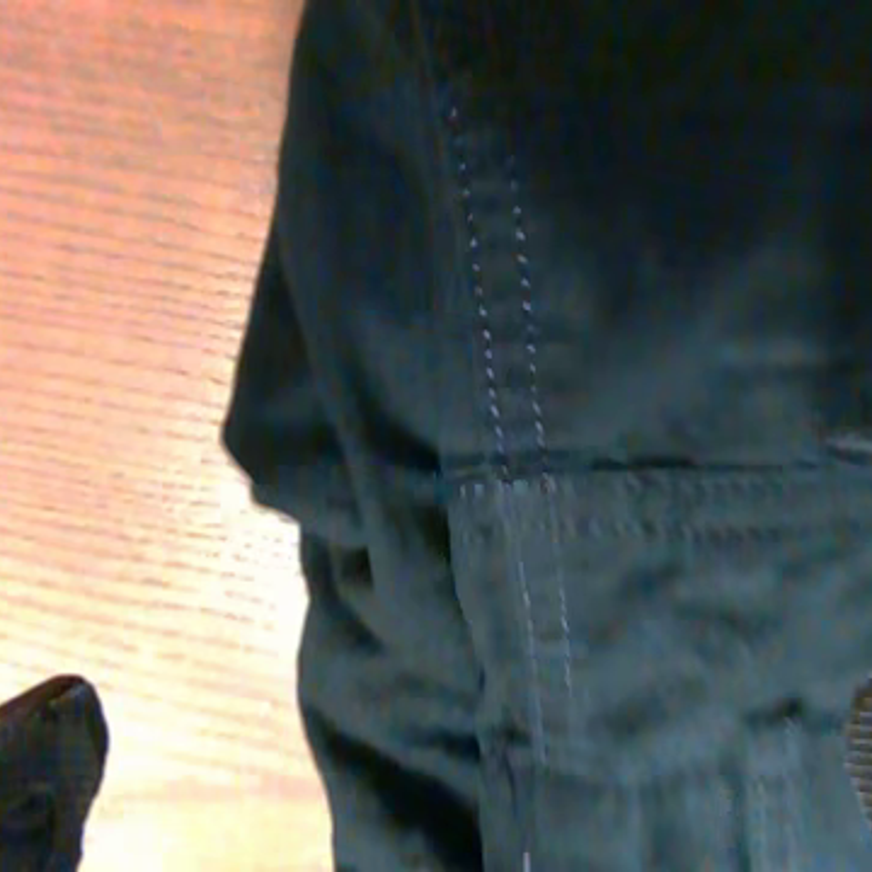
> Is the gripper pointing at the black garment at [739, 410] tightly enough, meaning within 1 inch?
Nope
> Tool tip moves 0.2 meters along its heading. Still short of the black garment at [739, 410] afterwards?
Nope
